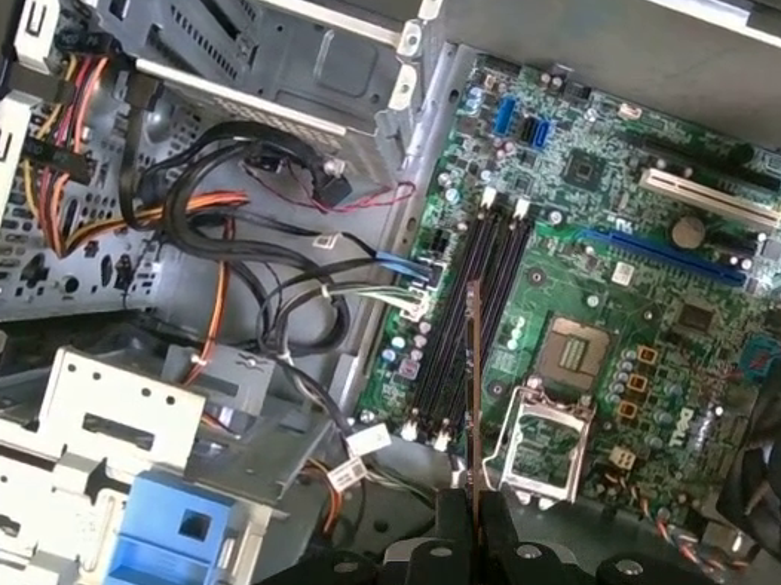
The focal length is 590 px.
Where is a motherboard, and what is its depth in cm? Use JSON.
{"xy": [634, 241], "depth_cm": 35.8}
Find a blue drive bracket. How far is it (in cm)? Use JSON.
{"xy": [167, 570], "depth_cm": 23.2}
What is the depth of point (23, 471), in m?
0.230
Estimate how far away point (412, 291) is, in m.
0.343
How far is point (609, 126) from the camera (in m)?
0.360
